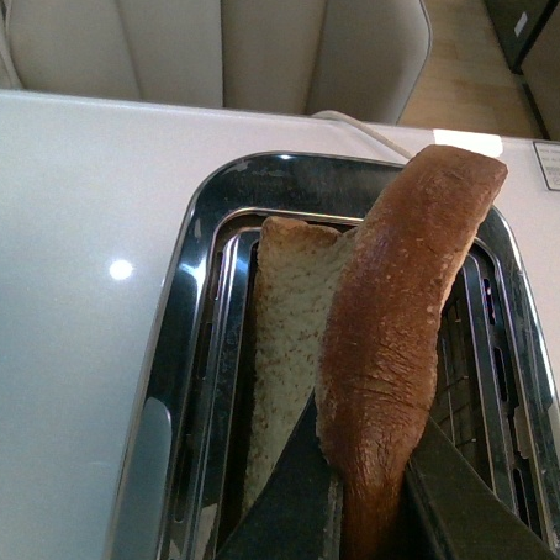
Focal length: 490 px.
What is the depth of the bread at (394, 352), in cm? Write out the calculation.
True span ≈ 1.8 cm
Edges: (325, 330), (434, 365)
Span in the image = sqrt((434 - 325)^2 + (365 - 330)^2) = 114 px
Depth = focal length * true span / span in the image = 490 * 1.8 / 114 = 7.7 cm
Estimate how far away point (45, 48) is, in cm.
51.6
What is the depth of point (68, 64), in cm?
54.3
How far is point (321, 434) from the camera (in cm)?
7.3
